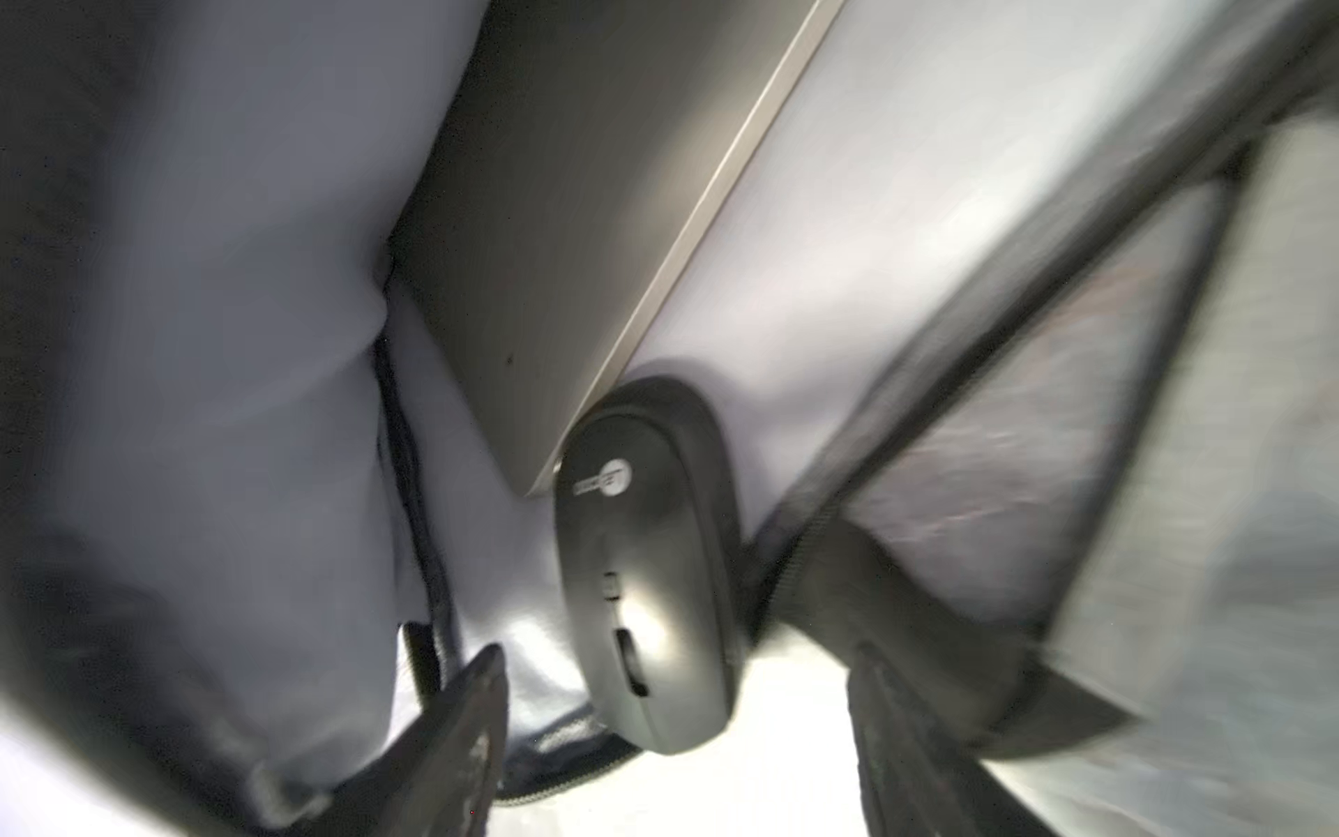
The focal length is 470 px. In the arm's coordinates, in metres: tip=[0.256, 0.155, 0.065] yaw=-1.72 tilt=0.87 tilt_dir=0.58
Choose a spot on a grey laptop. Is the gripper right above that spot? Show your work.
Grey laptop: at (552, 238)
Going straight down, the gripper lands at: (775, 626)
Offset right in the picture ≈ -0.065 m
Offset up in the picture ≈ 0.116 m
Picture right, in the arm's axes = (cos(yaw), sin(yaw)) = (cos(-1.72), sin(-1.72)) = (-0.149, -0.989)
Picture up, in the arm's axes = (-sin(yaw), cos(yaw)) = (0.989, -0.149)
Move = offset right · picture right + offset up · picture up = -0.065 · (-0.149, -0.989) + 0.116 · (0.989, -0.149) = (0.124, 0.047) m
New position = tip + move = (0.256, 0.155) + (0.124, 0.047) = (0.380, 0.202) m
Length of the move = √(0.124² + 0.047²) = 0.133 m
Lined up (within 0.02 m)? 0.133 ≥ 0.02, so no
